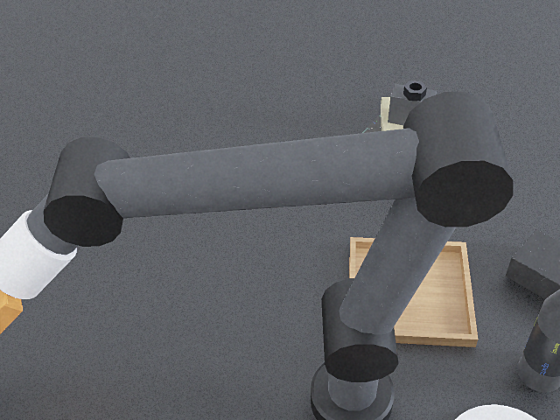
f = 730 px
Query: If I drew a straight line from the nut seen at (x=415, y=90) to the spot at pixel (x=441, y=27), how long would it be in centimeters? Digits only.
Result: 39.2
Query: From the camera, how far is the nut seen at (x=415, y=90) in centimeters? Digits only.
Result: 121.7
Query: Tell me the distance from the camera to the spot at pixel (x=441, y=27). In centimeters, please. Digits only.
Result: 154.3
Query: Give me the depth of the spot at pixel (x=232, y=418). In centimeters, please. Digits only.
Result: 95.0
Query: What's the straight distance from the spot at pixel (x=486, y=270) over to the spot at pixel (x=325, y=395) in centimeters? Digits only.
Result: 33.9
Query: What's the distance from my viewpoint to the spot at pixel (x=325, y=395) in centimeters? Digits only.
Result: 93.1
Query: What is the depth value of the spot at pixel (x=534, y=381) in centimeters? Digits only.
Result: 95.6
